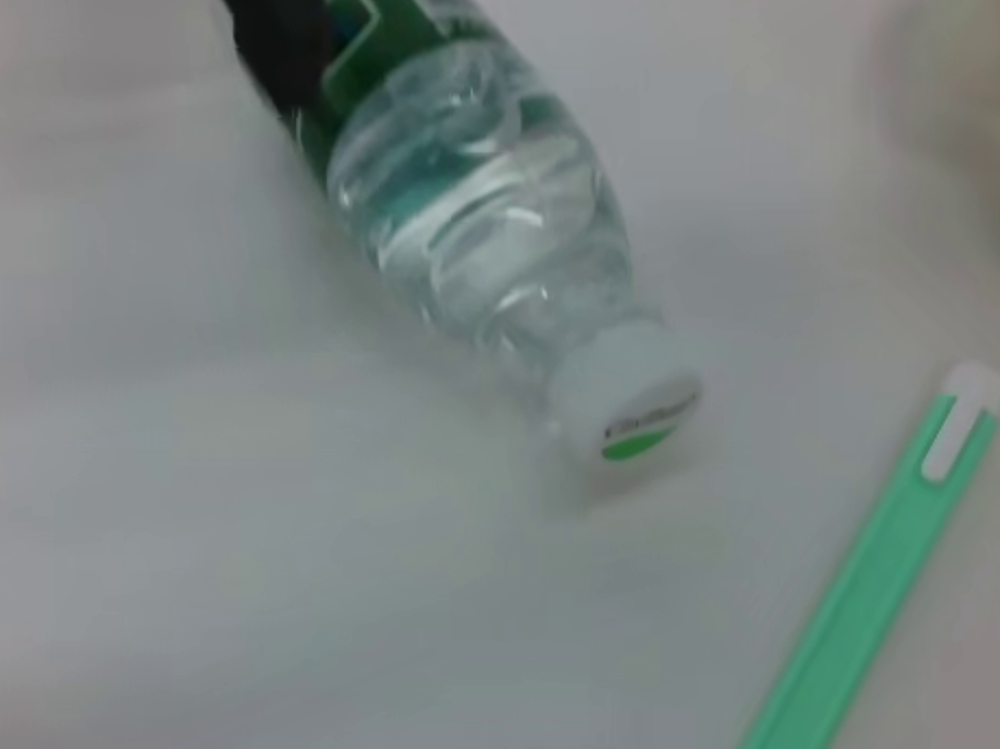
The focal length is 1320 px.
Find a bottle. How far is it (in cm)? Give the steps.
Position in the image: (473, 173)
Endpoints: (386, 282), (578, 125)
Size in pixels = √((578 − 386)² + (282 − 125)²) = 248 px
Actual size ≈ 5.6 cm
Depth = focal length × actual size / size in pixels = 1320 × 5.6 / 248 = 29.8 cm
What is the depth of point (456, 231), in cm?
28.7
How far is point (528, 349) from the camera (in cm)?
28.8
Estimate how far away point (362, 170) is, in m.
0.297
